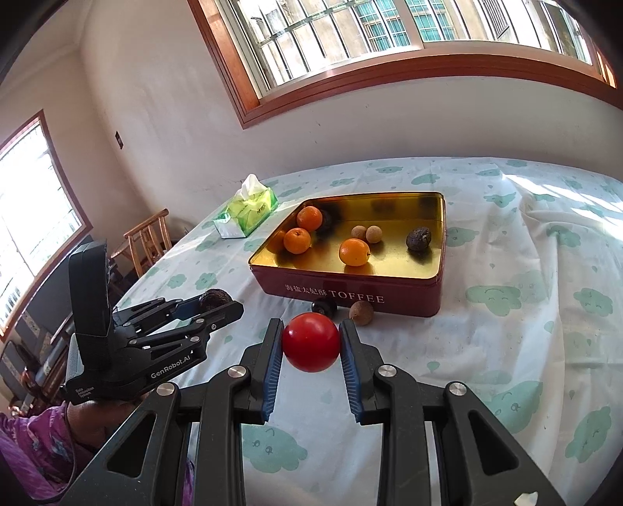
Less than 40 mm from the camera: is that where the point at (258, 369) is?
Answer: no
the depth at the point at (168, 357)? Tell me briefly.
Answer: Depth: 132 mm.
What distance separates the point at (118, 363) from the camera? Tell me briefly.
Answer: The camera is 115 mm from the point at (118, 363).
